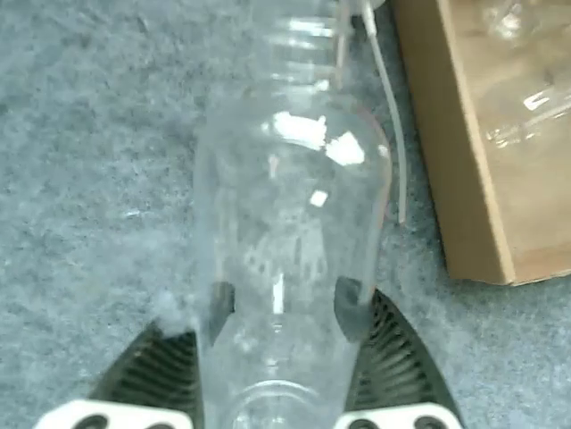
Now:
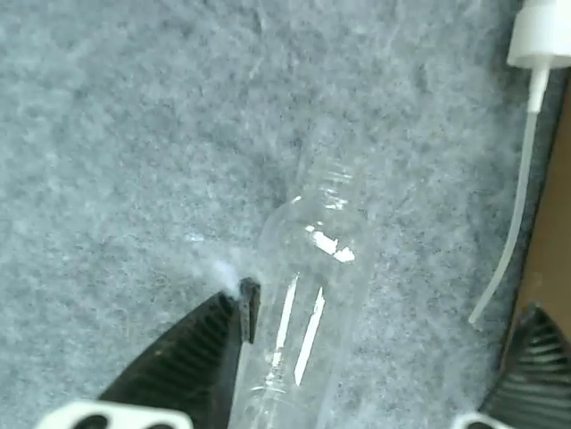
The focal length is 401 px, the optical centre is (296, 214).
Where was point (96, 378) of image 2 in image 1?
[60, 392]
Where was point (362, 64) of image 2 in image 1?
[235, 38]
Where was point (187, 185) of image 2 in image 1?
[113, 167]
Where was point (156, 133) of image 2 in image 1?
[75, 128]
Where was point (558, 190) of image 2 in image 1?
[417, 89]
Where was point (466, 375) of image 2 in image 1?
[419, 279]
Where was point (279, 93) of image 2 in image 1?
[174, 72]
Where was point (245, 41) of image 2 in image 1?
[135, 40]
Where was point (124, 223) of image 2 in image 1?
[60, 215]
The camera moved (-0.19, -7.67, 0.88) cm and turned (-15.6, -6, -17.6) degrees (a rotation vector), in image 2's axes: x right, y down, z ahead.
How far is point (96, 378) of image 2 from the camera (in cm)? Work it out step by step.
Same point in image 1: (60, 392)
Lens distortion: small
With the camera's turn undone = (60, 392) rotated by (15.6, 6, 17.6) degrees = (102, 205)
Disparity in y = 205 − 378 = -173 px
Pixels from centre = 205 − 214 = -9 px
Depth = (focal length × move down − pixels from centre × move ahead) / disparity = (401 × (-7.67) − (-9) × 0.88) / (-173) = (-3075.67 − (-7.92)) / (-173) = -3067.75 / (-173) = 17.7 cm
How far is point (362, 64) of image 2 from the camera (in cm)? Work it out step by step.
Same point in image 1: (235, 38)
Lens distortion: small
With the camera's turn undone = (235, 38) rotated by (15.6, 6, 17.6) degrees = (355, -118)
Disparity in y = -118 − 64 = -182 px
Pixels from centre = -118 − 214 = -332 px
Depth = (focal length × move down − pixels from centre × move ahead) / disparity = (401 × (-7.67) − (-332) × 0.88) / (-182) = (-3075.67 − (-292.16)) / (-182) = -2783.51 / (-182) = 15.3 cm
